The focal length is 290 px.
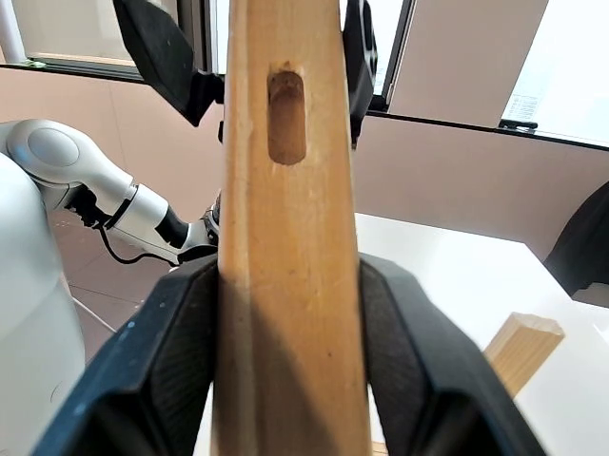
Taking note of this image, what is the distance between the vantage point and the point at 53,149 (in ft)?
0.992

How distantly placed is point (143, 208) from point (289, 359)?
1.188 feet

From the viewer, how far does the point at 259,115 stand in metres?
0.095

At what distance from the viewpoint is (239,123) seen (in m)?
0.094

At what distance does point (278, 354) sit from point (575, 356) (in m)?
0.671

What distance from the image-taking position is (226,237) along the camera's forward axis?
0.086m

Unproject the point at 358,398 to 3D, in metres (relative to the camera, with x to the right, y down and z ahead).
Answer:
(0.016, 0.040, 0.074)

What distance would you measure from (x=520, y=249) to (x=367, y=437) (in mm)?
935

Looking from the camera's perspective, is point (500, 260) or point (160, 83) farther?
point (500, 260)

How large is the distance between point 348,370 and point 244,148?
7.2cm

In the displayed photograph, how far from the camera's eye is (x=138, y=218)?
1.217ft

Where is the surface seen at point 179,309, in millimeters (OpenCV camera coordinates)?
(-26, 14, 64)

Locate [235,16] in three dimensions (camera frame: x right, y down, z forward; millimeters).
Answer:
(-22, -84, 106)

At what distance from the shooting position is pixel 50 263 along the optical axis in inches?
11.69

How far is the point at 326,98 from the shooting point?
98 millimetres

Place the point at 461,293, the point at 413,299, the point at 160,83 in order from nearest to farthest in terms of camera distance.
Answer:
the point at 413,299 < the point at 160,83 < the point at 461,293

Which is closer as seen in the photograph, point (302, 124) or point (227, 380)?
point (227, 380)

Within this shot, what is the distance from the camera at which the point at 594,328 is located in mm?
560

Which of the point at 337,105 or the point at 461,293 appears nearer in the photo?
the point at 337,105

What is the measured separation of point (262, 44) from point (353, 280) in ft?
0.289

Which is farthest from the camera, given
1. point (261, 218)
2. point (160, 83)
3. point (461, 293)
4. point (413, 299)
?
point (461, 293)

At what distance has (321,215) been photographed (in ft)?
0.285

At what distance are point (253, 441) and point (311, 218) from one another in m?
0.061
